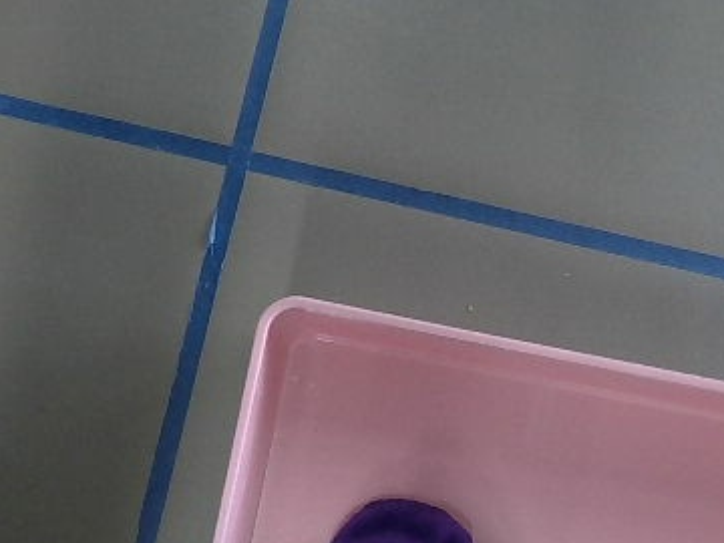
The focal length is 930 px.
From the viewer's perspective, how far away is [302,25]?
18.27 inches

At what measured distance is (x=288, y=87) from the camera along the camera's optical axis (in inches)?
18.13

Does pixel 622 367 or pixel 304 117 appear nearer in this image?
pixel 622 367

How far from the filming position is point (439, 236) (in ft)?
1.494

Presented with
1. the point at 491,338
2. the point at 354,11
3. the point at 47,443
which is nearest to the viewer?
the point at 491,338

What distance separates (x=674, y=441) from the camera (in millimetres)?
446

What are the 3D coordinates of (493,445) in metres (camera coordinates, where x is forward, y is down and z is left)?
(0.443, 0.083, -0.063)

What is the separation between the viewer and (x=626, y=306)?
1.493ft

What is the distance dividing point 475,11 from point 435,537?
0.257m

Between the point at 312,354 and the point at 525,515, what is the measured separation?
12.6 cm

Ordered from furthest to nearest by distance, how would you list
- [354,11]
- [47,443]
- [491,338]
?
[354,11], [47,443], [491,338]

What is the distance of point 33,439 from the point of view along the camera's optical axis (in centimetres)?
43.7

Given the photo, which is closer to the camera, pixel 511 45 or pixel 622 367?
pixel 622 367

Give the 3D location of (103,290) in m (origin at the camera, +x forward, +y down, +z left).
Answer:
(0.446, 0.009, 0.124)

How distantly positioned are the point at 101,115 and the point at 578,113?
0.236m

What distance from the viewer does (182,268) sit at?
44.9cm

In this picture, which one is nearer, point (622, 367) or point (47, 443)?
point (622, 367)

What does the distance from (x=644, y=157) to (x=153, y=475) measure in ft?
0.934

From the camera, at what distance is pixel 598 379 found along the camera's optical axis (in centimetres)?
42.5

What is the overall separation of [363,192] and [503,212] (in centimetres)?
7.0

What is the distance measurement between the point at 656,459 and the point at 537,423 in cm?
5.9

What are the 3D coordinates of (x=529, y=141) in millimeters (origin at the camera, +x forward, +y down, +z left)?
(462, -64, -83)

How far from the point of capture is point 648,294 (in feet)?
1.497
